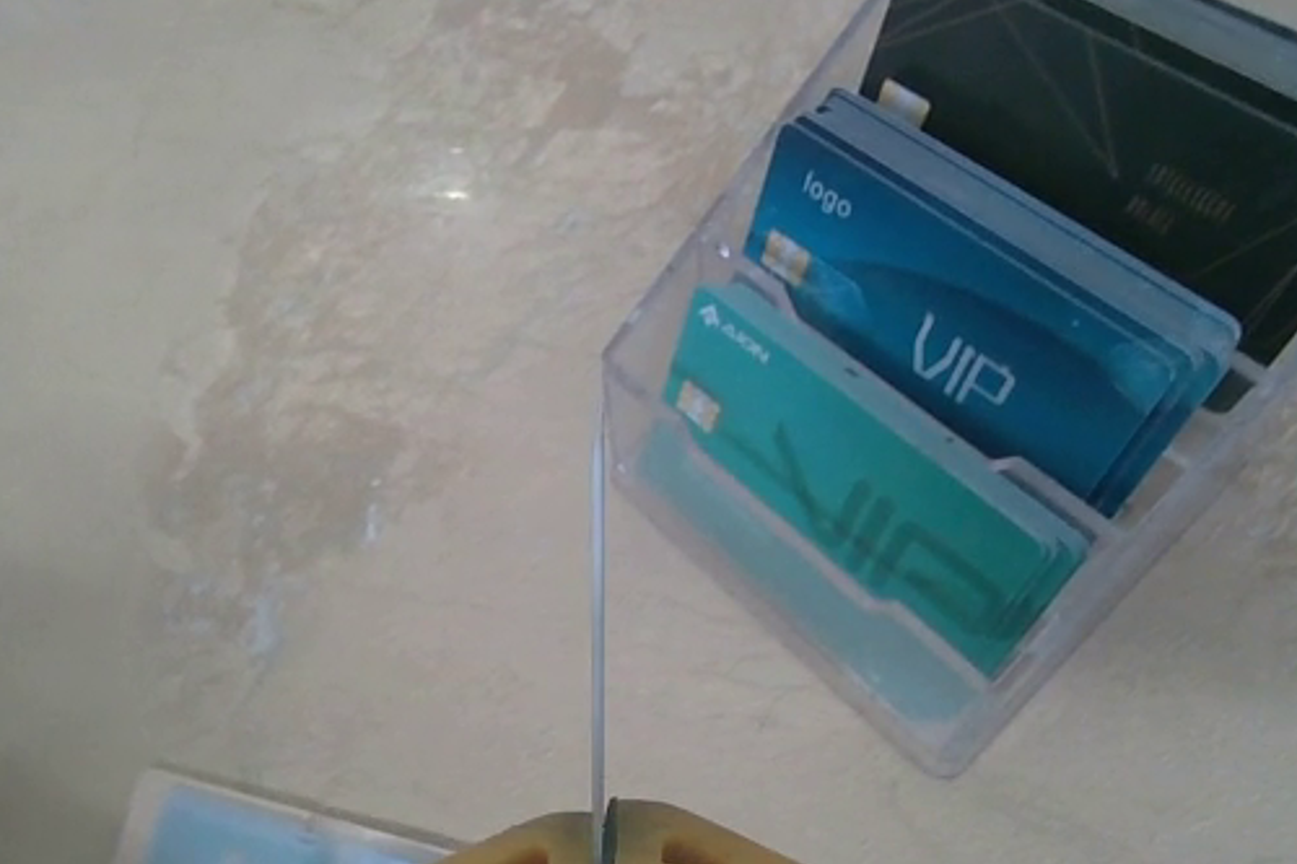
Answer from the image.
Q1. Would nudging the camera leftward bring the teal credit card at pixel (901, 507) closer to the middle of the view?
A1. no

Q2. To back away from the teal credit card at pixel (901, 507), should the gripper move toward the left or right side of the image?
A2. left

